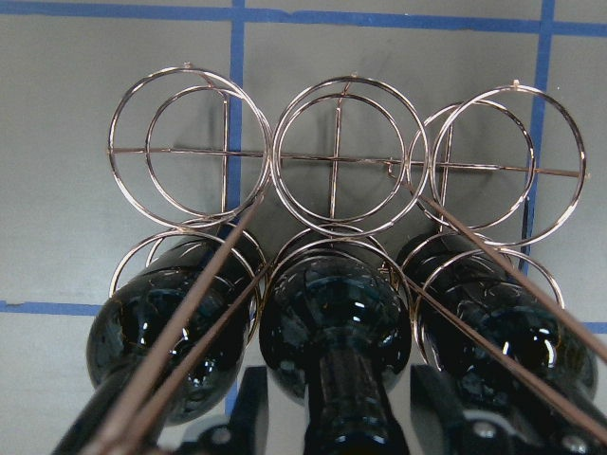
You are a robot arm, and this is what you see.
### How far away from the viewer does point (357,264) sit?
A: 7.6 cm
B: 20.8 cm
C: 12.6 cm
B

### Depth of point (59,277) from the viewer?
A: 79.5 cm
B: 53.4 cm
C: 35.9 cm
C

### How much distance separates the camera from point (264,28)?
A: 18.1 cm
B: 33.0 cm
B

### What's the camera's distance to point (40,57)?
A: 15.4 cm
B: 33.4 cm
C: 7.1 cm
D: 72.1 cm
B

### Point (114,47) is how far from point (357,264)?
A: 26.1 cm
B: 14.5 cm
A

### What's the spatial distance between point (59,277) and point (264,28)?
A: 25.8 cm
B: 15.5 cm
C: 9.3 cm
A

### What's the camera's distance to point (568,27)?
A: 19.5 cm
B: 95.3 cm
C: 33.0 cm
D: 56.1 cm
C

